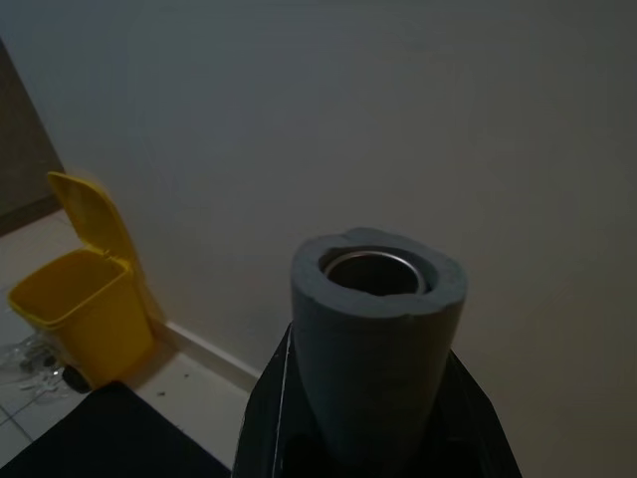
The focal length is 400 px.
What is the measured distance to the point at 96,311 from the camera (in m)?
0.940

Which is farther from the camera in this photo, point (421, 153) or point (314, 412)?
point (421, 153)

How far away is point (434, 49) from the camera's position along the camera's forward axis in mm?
360

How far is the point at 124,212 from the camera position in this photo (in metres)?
0.900

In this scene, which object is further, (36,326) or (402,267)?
(36,326)

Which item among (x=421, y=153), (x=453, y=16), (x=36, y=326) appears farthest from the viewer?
(x=36, y=326)

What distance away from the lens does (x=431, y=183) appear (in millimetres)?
432

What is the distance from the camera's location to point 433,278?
69 millimetres

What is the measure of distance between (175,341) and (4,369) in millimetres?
501

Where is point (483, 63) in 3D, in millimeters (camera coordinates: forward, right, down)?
(344, 141, -147)

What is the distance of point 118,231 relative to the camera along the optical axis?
94.8 centimetres

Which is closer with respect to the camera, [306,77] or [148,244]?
[306,77]

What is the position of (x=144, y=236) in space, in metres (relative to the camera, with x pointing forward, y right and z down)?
(0.902, -0.393, 0.004)

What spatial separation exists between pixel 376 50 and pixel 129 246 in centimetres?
80.4

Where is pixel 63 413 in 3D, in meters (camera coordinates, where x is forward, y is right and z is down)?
(1.006, -0.644, 0.449)

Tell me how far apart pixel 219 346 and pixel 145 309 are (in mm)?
267

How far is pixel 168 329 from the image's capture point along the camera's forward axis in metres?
1.102

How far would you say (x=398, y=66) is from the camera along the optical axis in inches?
15.18

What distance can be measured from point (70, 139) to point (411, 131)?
79.9 cm

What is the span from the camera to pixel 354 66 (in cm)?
41.0

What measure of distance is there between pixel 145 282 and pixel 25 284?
285mm

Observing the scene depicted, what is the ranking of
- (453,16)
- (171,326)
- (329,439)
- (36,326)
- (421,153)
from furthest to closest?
(171,326)
(36,326)
(421,153)
(453,16)
(329,439)
